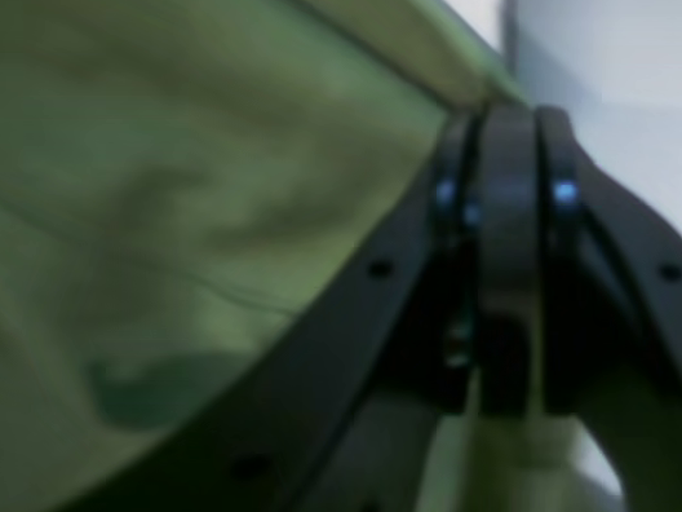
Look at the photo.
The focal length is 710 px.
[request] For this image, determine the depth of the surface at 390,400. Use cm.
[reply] 7.7
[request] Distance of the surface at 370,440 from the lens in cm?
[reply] 7.3
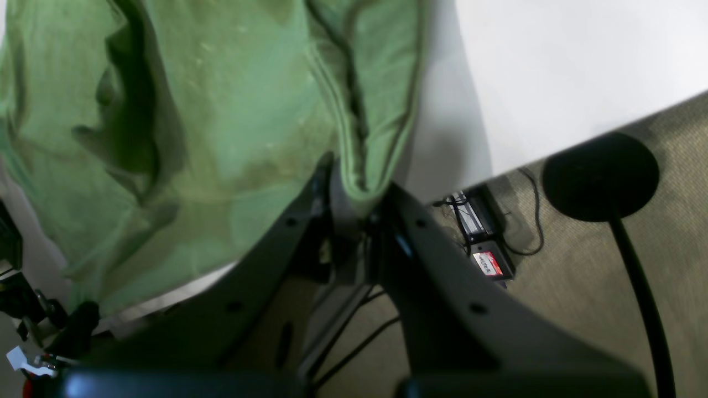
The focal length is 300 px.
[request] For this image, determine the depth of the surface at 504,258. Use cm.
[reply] 90.6
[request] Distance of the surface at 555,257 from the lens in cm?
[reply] 89.8
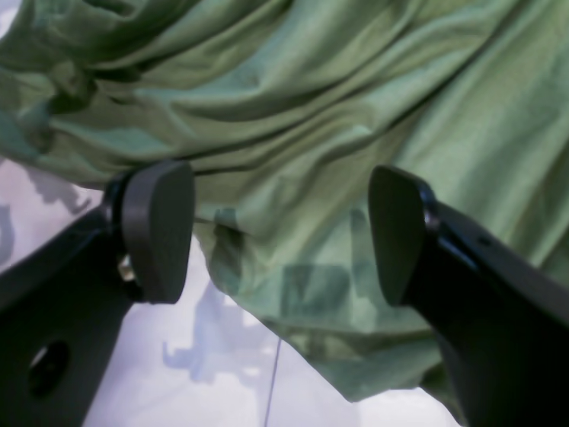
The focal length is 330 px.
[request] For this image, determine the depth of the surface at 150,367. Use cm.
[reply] 22.1
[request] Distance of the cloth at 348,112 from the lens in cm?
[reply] 18.5
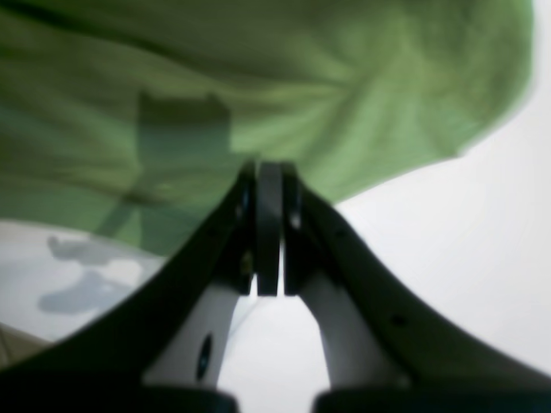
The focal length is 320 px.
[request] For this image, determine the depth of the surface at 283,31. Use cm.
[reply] 14.7
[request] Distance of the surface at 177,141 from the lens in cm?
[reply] 16.5
